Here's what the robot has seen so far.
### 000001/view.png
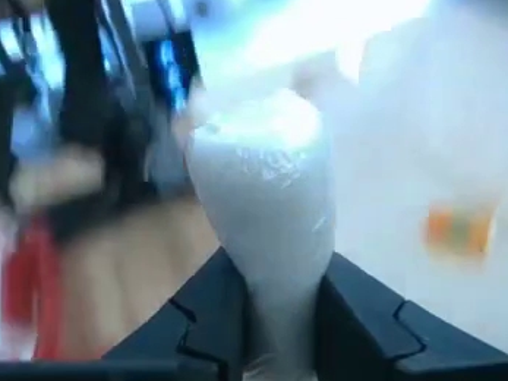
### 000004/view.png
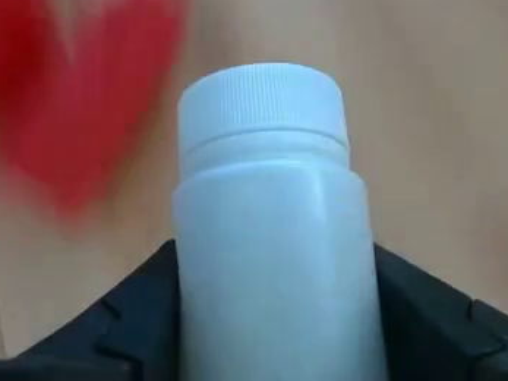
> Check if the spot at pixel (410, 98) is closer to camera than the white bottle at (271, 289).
No.
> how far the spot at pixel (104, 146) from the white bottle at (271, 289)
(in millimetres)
129
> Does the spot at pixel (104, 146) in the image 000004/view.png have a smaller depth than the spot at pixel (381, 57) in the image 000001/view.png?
Yes.
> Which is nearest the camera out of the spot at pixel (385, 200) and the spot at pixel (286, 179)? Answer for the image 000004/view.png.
spot at pixel (286, 179)
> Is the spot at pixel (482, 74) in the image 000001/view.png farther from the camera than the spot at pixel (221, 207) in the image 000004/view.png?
Yes.
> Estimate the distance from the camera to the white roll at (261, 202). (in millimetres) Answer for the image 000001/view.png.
77
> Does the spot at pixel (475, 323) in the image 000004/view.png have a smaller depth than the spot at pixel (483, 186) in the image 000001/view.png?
Yes.
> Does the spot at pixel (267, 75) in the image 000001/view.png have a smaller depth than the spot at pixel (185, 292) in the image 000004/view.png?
No.
